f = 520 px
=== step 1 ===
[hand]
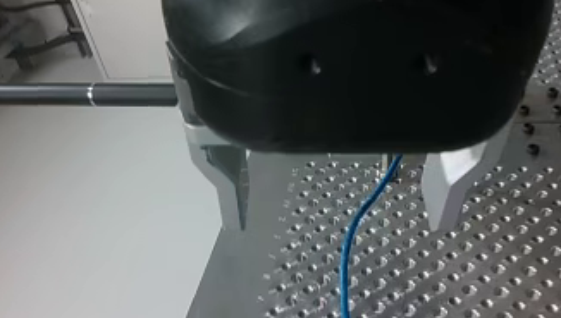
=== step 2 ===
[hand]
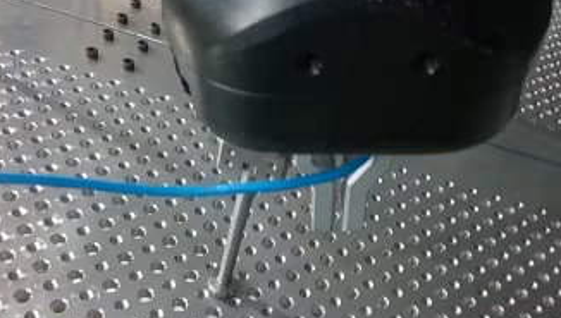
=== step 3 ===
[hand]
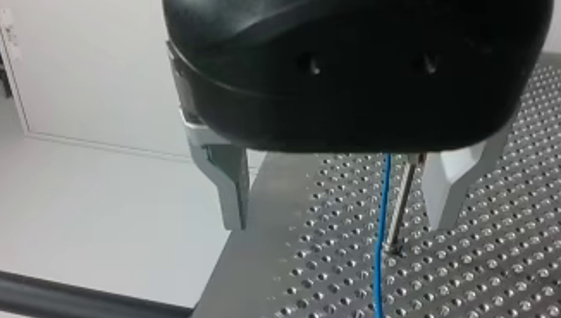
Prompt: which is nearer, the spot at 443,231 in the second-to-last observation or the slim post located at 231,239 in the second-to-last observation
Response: slim post located at 231,239 in the second-to-last observation

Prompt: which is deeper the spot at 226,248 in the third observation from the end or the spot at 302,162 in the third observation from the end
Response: spot at 302,162 in the third observation from the end

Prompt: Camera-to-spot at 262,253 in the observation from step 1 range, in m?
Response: 0.401

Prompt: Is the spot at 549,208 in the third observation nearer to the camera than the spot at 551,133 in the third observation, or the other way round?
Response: spot at 549,208 in the third observation

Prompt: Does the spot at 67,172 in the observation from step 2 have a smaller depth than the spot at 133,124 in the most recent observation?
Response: Yes

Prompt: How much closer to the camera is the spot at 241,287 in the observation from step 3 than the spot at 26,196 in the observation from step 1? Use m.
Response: 1.295

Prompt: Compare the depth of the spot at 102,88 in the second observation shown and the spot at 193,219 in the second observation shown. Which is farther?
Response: spot at 102,88 in the second observation shown

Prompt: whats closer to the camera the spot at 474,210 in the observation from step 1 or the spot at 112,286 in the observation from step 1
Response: spot at 474,210 in the observation from step 1

